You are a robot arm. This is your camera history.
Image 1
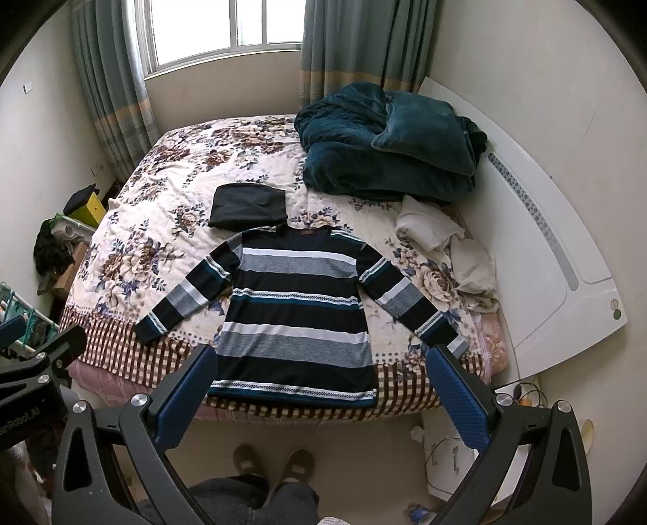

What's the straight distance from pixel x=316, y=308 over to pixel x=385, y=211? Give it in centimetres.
49.5 cm
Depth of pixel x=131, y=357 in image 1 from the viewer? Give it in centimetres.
51.2 cm
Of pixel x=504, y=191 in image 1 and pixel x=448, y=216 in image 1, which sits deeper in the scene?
Pixel x=448, y=216 in image 1
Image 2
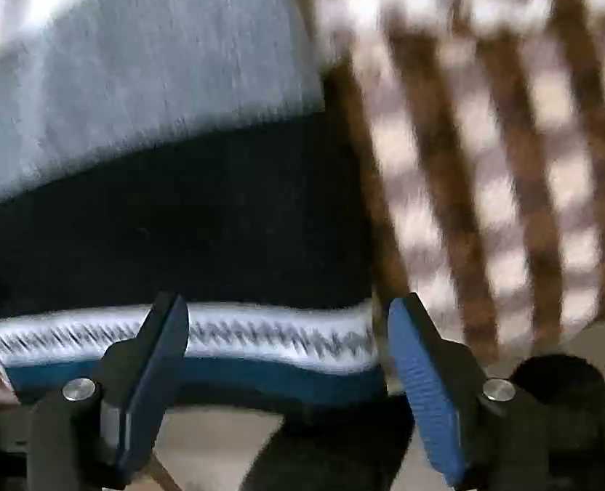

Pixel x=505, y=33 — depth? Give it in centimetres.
15.3 cm
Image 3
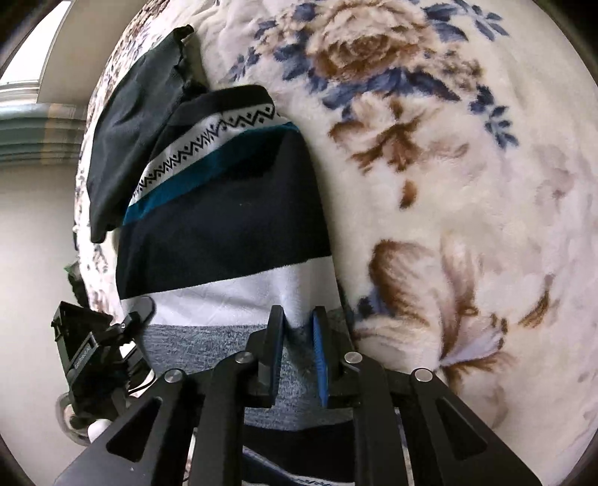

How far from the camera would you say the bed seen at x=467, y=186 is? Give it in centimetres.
10.2 cm
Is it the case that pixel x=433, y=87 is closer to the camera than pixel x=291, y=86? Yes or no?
Yes
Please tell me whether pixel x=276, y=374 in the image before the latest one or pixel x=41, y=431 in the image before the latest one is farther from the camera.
Pixel x=276, y=374 in the image before the latest one
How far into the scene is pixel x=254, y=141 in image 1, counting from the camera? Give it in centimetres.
115.8 cm
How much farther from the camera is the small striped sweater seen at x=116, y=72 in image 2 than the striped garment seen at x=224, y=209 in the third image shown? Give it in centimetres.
3.6 cm
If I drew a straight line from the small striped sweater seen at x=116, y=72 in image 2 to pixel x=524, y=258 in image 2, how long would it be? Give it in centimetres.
21.3 cm
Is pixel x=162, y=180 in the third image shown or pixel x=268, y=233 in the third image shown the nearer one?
Pixel x=268, y=233 in the third image shown
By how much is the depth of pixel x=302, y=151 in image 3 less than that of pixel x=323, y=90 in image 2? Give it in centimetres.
4.2 cm
